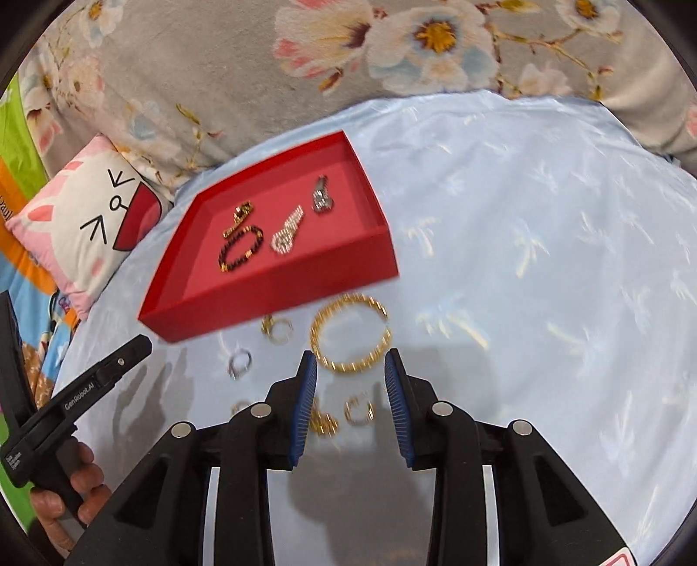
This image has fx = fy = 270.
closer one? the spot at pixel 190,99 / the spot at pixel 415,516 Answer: the spot at pixel 415,516
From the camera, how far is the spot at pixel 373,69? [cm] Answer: 33.4 centimeters
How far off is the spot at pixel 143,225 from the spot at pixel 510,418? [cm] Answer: 71.7 centimeters
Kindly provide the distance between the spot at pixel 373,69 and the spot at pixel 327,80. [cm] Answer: 8.3 centimeters
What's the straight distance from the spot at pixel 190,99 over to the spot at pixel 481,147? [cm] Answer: 51.4 centimeters
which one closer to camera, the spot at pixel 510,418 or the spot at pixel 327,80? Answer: the spot at pixel 510,418
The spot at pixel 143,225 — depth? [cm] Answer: 48.1 centimeters
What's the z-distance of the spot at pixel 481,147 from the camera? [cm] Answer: 27.4 centimeters
